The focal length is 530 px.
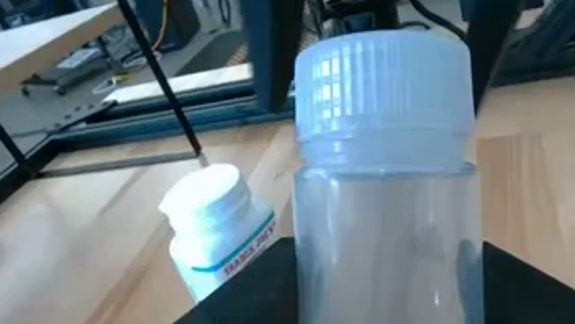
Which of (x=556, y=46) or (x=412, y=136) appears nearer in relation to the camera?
(x=412, y=136)

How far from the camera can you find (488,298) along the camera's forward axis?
8.8 centimetres

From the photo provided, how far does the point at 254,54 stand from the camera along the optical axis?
0.463ft

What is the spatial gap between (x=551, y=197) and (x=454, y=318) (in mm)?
243

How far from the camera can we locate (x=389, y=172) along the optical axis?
3.25 inches

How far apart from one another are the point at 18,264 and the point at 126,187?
10.2cm

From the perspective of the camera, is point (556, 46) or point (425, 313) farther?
point (556, 46)

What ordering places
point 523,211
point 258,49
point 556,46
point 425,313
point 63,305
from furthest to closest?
point 556,46 > point 63,305 > point 523,211 > point 258,49 > point 425,313

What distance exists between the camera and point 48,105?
12.860ft

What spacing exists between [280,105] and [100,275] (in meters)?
0.27

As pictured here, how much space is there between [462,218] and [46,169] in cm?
55.8

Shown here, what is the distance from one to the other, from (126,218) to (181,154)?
3.51 inches

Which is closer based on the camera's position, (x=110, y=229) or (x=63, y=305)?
(x=63, y=305)

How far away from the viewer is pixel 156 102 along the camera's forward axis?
1.940 feet

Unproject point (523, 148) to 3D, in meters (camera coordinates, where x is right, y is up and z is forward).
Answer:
(0.158, 0.009, 0.341)

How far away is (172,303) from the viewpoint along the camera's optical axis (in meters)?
0.32

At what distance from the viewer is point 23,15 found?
4107 millimetres

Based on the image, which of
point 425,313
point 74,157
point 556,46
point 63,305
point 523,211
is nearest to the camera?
point 425,313

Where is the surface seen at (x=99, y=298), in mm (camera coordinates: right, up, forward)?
(-119, -87, 349)

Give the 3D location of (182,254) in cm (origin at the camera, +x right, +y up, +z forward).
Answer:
(-4.8, -4.3, 25.3)

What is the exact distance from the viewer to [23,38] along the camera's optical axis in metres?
0.40

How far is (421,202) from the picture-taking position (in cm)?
8.2

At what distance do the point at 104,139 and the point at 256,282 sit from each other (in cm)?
52.8
